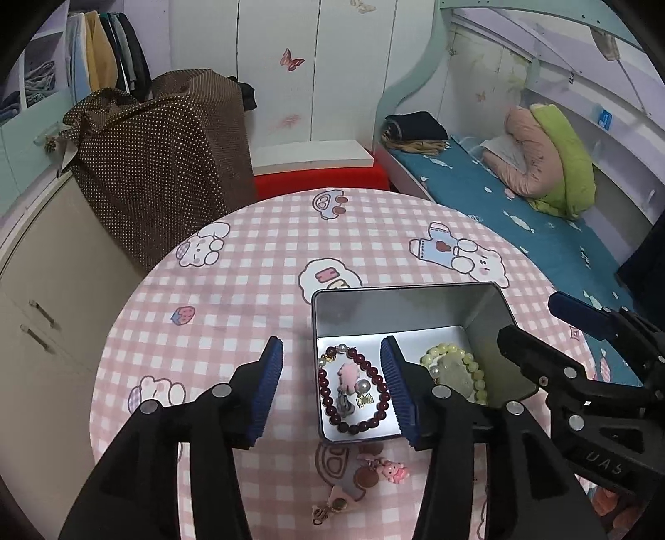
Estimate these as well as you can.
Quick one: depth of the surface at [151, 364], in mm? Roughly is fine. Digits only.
181

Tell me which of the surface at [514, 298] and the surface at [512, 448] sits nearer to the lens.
surface at [512, 448]

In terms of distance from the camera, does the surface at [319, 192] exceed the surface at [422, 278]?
Yes.

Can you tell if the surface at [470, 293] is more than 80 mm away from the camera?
Yes.

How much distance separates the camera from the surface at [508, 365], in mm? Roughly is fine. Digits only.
154

